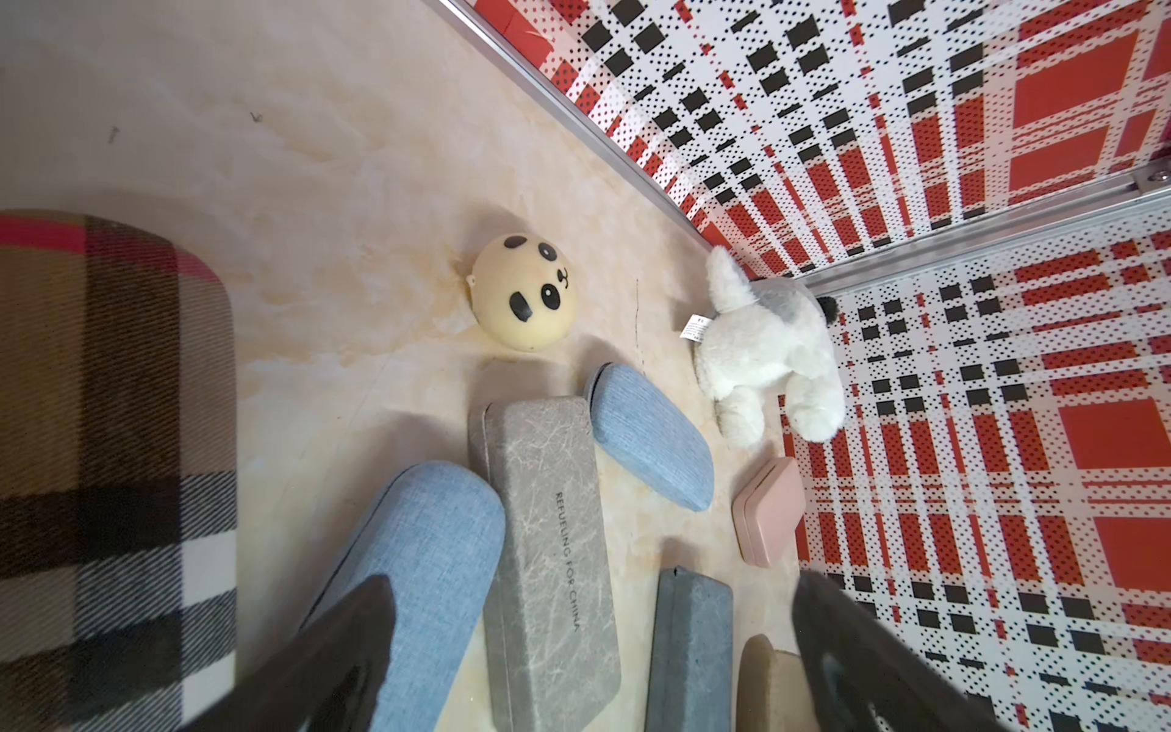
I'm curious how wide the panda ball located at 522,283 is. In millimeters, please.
61
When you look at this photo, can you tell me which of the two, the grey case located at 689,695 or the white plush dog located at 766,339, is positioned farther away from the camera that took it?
white plush dog
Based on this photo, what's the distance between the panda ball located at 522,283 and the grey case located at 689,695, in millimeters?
278
